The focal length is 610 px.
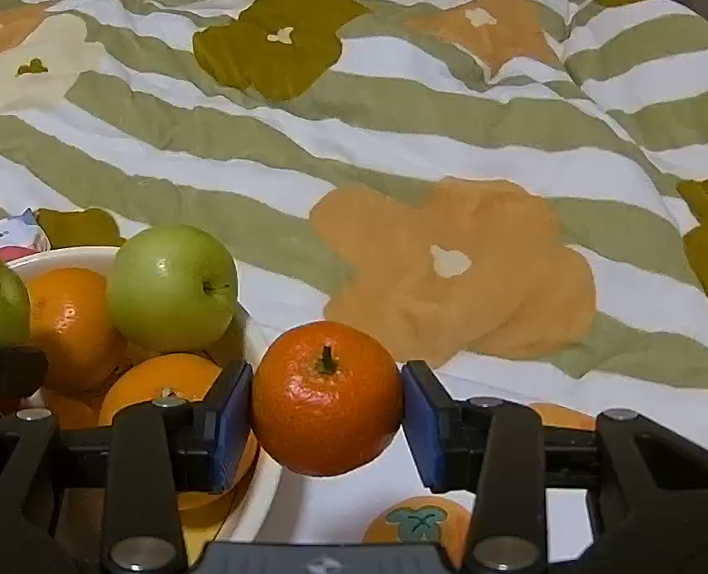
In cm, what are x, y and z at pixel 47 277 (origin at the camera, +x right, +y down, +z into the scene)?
(-13.8, -0.2, 25.6)

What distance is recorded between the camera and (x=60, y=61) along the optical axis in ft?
2.72

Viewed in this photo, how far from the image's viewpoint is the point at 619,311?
0.53 metres

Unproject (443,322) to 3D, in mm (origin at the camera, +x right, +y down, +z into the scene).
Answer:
(77, 31, 531)

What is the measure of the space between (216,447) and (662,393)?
1.529 feet

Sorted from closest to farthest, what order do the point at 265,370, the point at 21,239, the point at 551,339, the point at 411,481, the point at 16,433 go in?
the point at 16,433 < the point at 265,370 < the point at 411,481 < the point at 551,339 < the point at 21,239

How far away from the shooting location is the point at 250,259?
1.894ft

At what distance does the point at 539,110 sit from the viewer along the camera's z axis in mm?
672

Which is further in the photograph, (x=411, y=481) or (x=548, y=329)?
(x=548, y=329)

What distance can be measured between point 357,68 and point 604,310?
420 mm

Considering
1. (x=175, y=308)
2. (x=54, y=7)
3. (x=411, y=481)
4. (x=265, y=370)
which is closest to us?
(x=265, y=370)

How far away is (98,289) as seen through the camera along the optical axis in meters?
0.26

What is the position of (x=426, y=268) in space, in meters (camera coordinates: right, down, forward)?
(0.067, -0.017, 0.569)

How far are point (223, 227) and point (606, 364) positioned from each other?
386mm

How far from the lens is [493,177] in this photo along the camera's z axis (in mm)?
644

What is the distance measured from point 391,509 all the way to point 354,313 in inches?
11.92

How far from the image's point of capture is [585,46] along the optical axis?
0.87 meters

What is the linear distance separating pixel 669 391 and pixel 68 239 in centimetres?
60.3

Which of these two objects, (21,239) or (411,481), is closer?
(411,481)

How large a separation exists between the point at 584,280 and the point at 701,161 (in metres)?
0.32

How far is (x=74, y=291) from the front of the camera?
0.816 feet

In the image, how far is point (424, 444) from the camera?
111 mm

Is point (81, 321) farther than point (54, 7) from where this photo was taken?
No
